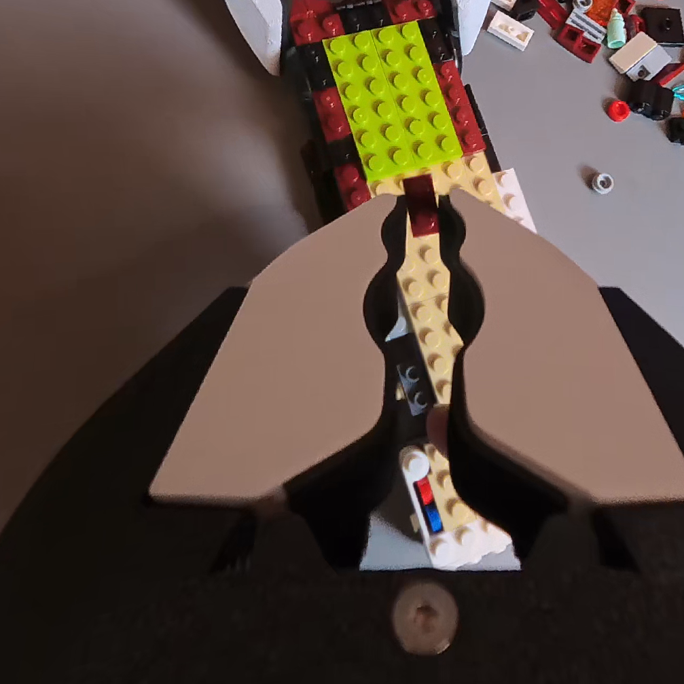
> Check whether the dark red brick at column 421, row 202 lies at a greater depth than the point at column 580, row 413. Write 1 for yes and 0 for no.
1
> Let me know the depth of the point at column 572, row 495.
6.5 cm
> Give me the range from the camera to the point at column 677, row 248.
18.7 cm
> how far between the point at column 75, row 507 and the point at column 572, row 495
5.7 cm
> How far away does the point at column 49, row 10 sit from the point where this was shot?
18.2 cm
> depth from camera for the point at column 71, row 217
18.3 cm
